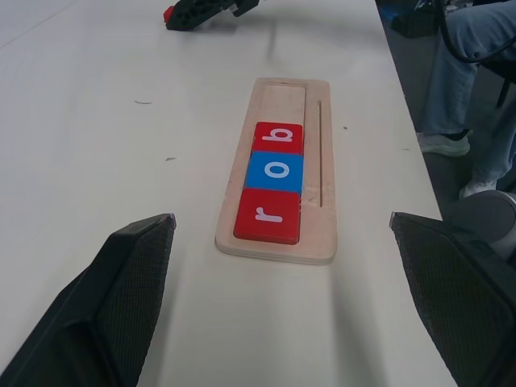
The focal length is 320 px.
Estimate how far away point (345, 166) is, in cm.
20.9
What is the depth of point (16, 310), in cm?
14.1
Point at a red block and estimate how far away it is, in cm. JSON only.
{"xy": [269, 214], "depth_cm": 16.4}
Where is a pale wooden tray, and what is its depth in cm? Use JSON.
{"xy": [280, 100], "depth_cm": 25.0}
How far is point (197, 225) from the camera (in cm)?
17.4
